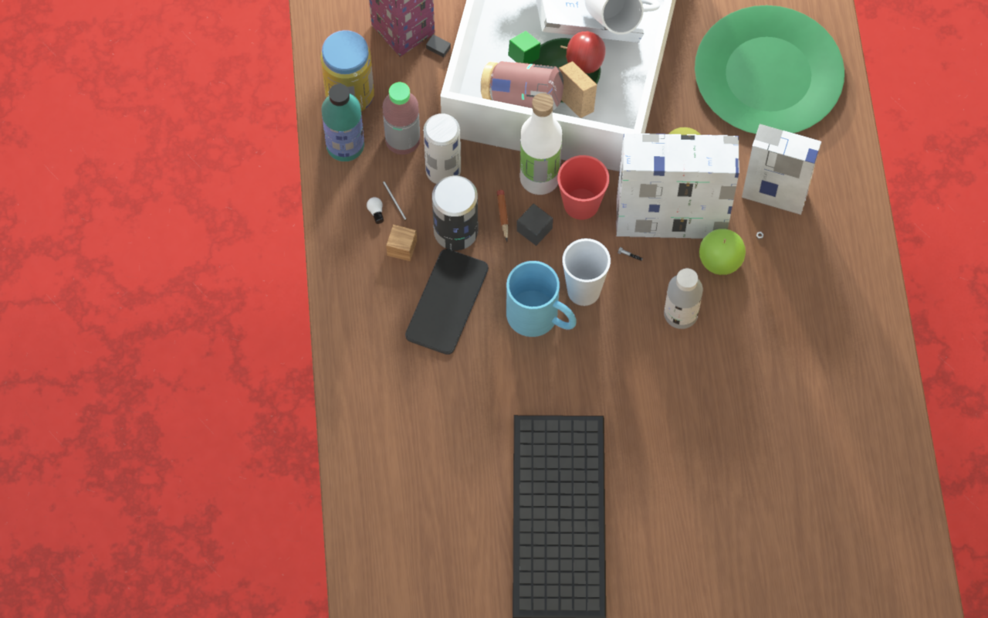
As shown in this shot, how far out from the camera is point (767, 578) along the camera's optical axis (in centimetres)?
332.1

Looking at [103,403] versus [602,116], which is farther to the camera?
[103,403]

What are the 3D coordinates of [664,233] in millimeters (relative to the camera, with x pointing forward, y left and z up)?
(3526, -254, 112)

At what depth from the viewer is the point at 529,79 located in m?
3.517

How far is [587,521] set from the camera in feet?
10.962

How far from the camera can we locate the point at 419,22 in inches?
142.42

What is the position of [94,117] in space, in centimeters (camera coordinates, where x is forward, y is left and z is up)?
(465.7, 78.5, 37.5)

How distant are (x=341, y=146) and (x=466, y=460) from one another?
519mm

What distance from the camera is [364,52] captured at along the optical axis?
3513mm

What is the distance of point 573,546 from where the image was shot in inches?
130.94

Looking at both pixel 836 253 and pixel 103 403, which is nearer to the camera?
pixel 836 253

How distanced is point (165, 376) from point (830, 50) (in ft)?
4.830

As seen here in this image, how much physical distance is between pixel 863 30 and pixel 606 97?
1265 millimetres

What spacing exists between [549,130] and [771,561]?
0.690 m

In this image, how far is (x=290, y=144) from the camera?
463.4cm

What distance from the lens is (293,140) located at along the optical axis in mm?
4637

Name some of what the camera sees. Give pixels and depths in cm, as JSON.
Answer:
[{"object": "jar", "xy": [520, 83], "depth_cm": 352.0}, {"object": "mug", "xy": [620, 13], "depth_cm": 361.3}]

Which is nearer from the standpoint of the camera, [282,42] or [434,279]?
[434,279]
